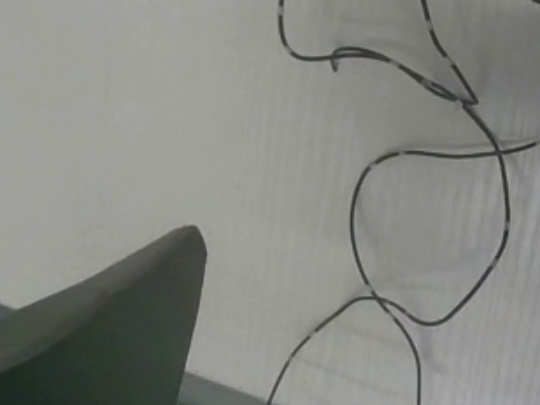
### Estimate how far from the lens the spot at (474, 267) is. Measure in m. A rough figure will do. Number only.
0.24

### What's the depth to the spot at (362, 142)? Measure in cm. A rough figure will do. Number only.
24

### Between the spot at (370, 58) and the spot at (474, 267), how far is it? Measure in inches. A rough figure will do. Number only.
3

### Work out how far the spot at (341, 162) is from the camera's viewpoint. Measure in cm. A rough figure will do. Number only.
25

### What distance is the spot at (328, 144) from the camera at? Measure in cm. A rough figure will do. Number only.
25

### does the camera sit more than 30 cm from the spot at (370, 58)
nope

